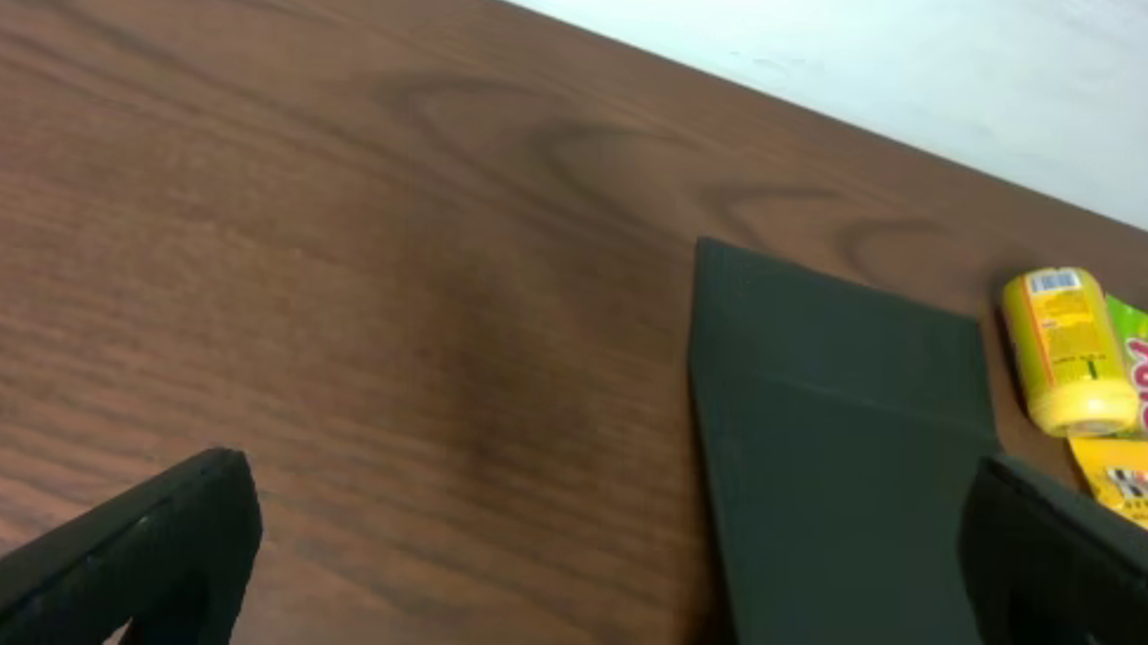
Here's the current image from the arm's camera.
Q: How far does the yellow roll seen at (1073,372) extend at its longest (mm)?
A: 100 millimeters
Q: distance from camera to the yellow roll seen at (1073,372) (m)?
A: 0.442 meters
